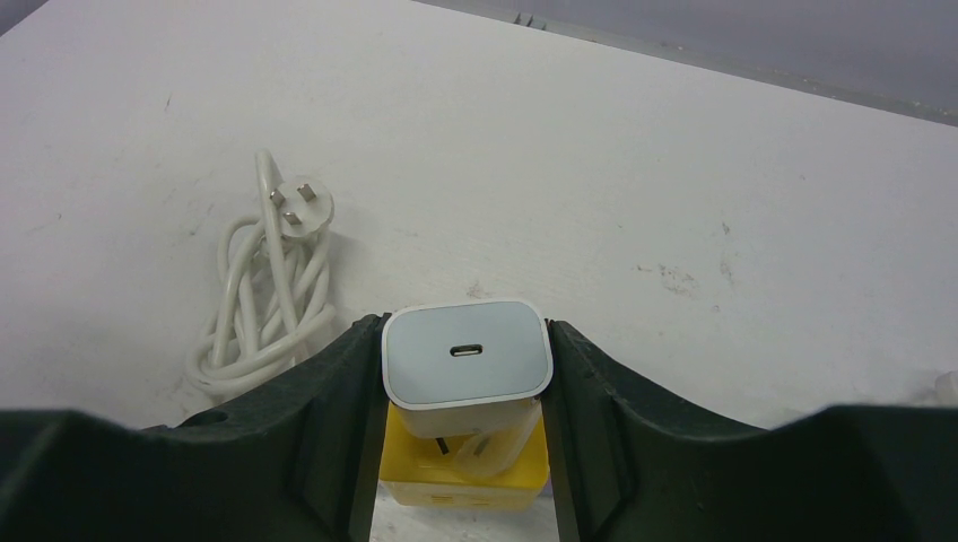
How wide does the white charger block at (467, 352) measure? Reply in plain English.
=> A gripper closing on the white charger block at (467, 352) needs an opening of about 4.1 centimeters.
Report the depth value at the white charger block at (467, 352). Reply in plain English.
=> Looking through the camera, the white charger block at (467, 352) is about 12.4 centimeters away.
